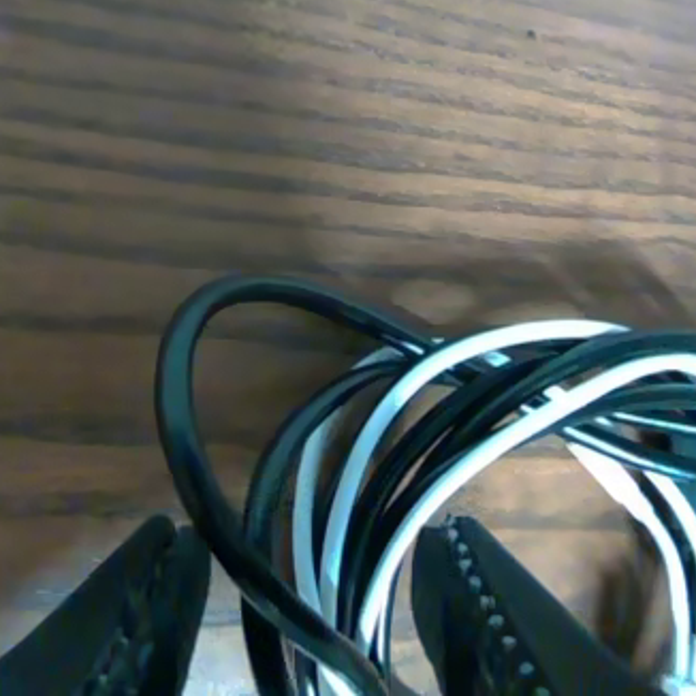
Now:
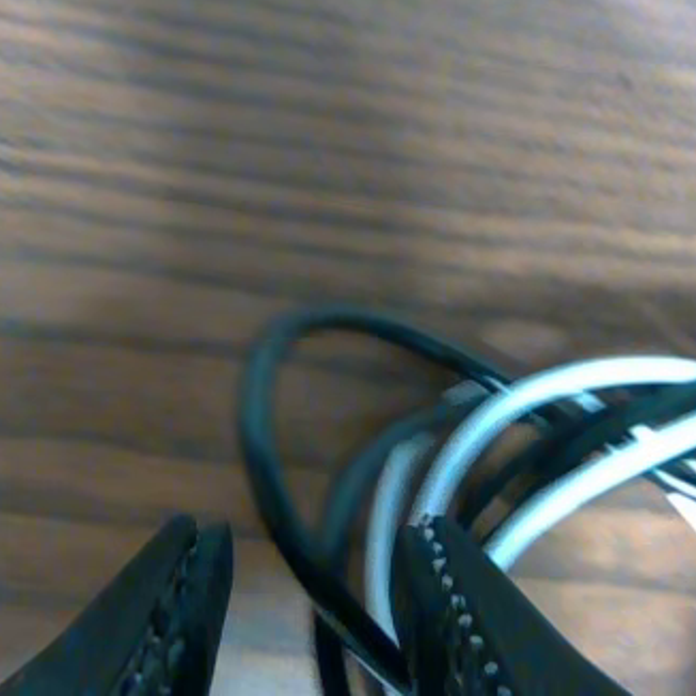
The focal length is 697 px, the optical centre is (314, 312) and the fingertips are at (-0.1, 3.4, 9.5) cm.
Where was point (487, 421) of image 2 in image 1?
[407, 385]
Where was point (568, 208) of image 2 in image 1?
[476, 165]
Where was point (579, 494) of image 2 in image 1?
[495, 451]
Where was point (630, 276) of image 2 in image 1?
[533, 232]
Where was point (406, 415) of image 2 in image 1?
[330, 385]
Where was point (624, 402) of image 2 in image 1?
[535, 362]
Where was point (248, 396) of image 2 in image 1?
[165, 378]
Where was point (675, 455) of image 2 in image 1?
[581, 411]
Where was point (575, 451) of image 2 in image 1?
[494, 413]
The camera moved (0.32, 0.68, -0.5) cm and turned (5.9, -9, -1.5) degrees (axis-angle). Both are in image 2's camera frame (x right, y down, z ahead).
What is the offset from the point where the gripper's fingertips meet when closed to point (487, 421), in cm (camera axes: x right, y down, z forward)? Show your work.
Match in image 1: (407, 385)
Lens distortion: small
With the camera's turn undone = (407, 385) rotated by (-5.9, 9, 1.5) degrees = (521, 467)
Shift in y = 467 − 421 = 46 px
Pixels from centre = 467 − 312 = 155 px
Depth = (focal length × move down − pixels from centre × move ahead) / shift = (697 × 0.68 − 155 × (-0.5)) / 46 = (473.96 − (-77.5)) / 46 = 551.46 / 46 = 12.0 cm
Right of the camera = (x − centre x) × depth / focal length = (487 − 314) × 12.0 / 697 = 3.0 cm
Down from the camera = (y − centre y) × depth / focal length = (421 − 312) × 12.0 / 697 = 1.9 cm
From the fingertips = (right, down, depth) − fingertips = (3.0, 1.9, 12.0) − (-0.1, 3.4, 9.5) = (3.1, -1.5, 2.5) cm
Would the fingertips close on that exact spot? no
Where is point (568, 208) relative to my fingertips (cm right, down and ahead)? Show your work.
Match in image 1: (476, 165)
Lens distortion: small
With the camera's turn undone = (476, 165) rotated by (-5.9, 9, 1.5) degrees = (596, 239)
Shift in y = 239 − 208 = 31 px
Pixels from centre = 239 − 312 = -73 px
Depth = (focal length × move down − pixels from centre × move ahead) / shift = (697 × 0.68 − (-73) × (-0.5)) / 31 = (473.96 − 36.5) / 31 = 437.46 / 31 = 14.1 cm
Right of the camera = (x − centre x) × depth / focal length = (568 − 314) × 14.1 / 697 = 5.1 cm
Down from the camera = (y − centre y) × depth / focal length = (208 − 312) × 14.1 / 697 = -2.1 cm
From the fingertips = (right, down, depth) − fingertips = (5.1, -2.1, 14.1) − (-0.1, 3.4, 9.5) = (5.2, -5.5, 4.6) cm
Would the fingertips close on that exact spot? no
